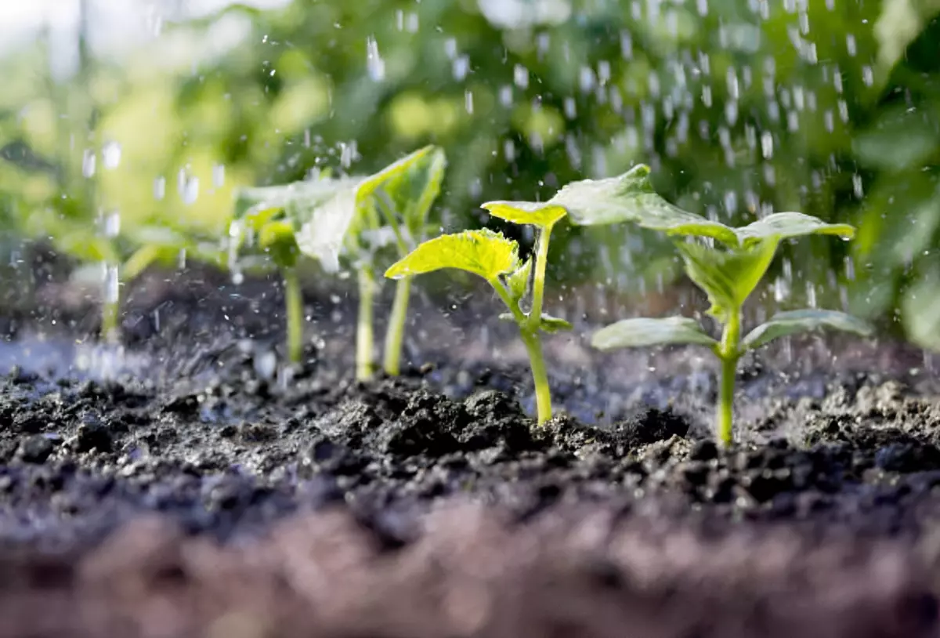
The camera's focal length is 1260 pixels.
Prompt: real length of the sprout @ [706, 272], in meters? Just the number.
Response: 0.116

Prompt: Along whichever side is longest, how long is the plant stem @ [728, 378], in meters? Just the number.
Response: 0.048

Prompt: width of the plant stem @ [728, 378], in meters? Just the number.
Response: 0.004

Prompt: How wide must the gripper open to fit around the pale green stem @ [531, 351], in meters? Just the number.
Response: 0.005

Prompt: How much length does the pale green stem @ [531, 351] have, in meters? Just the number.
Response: 0.055

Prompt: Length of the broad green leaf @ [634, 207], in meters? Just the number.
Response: 0.059

